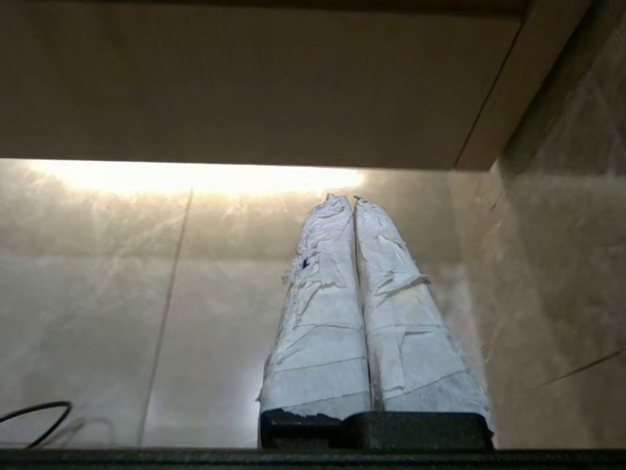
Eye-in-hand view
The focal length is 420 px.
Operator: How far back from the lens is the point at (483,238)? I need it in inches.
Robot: I'd say 30.2 inches.
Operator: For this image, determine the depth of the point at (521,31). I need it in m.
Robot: The depth is 0.481 metres.
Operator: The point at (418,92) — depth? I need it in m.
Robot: Maybe 0.561 metres.
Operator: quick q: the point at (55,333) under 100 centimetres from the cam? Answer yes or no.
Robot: Yes
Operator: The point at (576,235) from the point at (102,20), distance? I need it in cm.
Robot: ~60.6 centimetres
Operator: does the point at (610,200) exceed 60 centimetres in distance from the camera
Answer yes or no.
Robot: No
